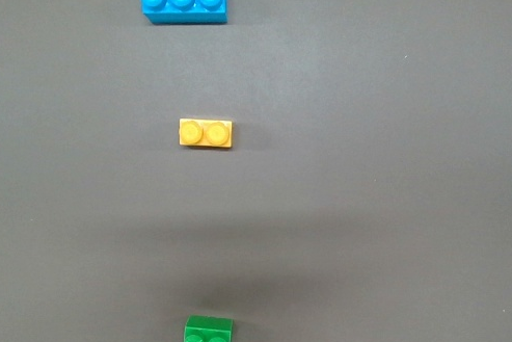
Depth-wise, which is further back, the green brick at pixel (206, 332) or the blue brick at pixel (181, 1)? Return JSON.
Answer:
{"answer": "green brick"}
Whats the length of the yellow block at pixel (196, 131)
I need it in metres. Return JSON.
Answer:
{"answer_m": 0.061}
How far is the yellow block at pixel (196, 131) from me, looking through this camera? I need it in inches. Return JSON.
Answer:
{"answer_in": 18.8}
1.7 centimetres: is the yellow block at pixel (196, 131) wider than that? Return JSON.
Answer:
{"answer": true}
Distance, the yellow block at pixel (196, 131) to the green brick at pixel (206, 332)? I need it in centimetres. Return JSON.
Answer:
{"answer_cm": 26.1}
